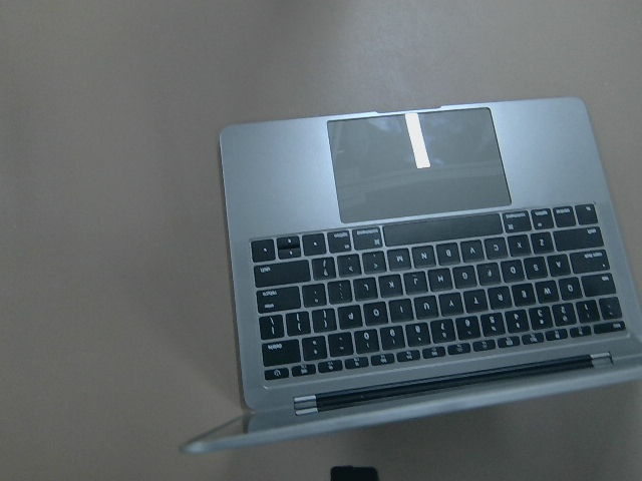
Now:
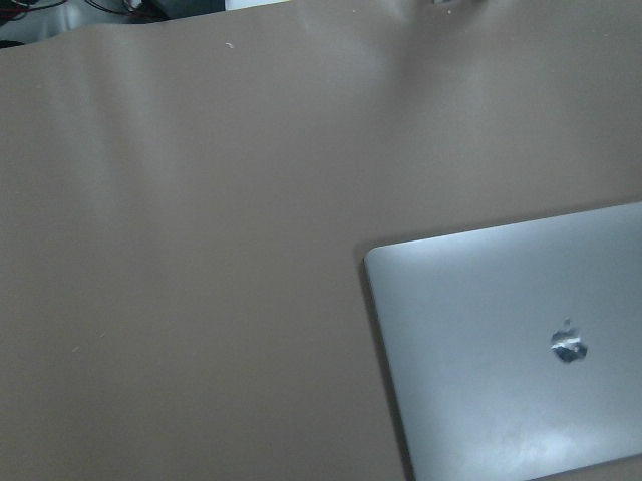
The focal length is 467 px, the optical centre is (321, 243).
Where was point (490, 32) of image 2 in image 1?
out of view
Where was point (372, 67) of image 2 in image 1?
out of view
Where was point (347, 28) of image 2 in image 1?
out of view
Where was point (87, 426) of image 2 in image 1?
out of view
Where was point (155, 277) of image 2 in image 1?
[19, 126]
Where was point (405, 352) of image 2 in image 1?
[275, 211]
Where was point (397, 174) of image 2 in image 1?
[286, 40]
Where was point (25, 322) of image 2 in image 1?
out of view
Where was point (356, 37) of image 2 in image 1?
out of view
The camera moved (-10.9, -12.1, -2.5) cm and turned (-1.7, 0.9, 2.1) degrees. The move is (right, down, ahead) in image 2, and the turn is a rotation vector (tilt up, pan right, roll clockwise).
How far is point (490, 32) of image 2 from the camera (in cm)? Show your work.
In image 1: out of view, so can't triangulate
Depth by eye ~ 44.8 cm
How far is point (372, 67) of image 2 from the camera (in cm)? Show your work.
In image 1: out of view, so can't triangulate
Depth by eye ~ 43.1 cm
